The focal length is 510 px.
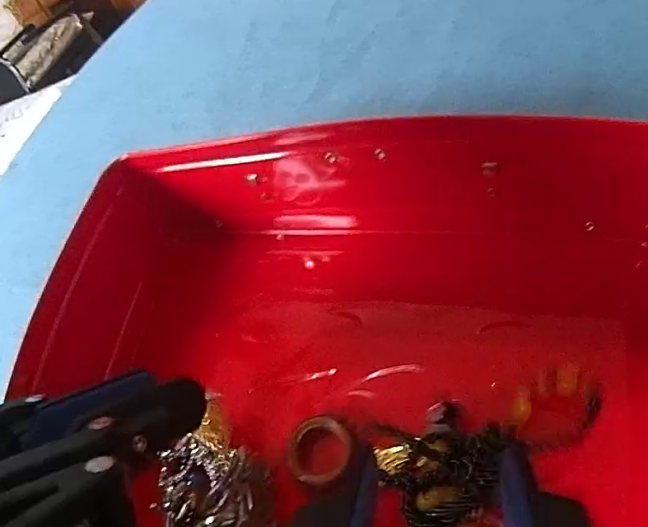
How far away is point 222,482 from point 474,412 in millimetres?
99

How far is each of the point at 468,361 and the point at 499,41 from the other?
0.704ft

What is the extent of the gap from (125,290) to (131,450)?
12.6cm

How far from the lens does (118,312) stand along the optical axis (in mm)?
231

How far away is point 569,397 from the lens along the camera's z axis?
15.8cm

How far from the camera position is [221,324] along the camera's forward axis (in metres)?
0.234

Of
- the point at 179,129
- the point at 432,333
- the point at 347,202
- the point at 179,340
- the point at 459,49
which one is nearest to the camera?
the point at 432,333

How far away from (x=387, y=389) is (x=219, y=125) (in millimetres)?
221

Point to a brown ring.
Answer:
[320,450]

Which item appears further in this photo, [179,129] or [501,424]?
[179,129]

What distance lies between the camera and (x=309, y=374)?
0.666 feet

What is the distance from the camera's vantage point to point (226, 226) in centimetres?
25.6

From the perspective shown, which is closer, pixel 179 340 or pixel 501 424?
pixel 501 424

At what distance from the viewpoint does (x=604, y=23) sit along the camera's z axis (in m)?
0.270

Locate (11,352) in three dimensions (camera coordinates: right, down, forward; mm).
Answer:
(-220, 50, 297)

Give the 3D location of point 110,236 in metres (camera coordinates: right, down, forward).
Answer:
(-0.103, -0.015, 0.227)

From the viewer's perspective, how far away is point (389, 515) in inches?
6.25

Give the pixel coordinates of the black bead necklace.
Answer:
[481,439]

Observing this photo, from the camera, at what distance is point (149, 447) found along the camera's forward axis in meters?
0.131
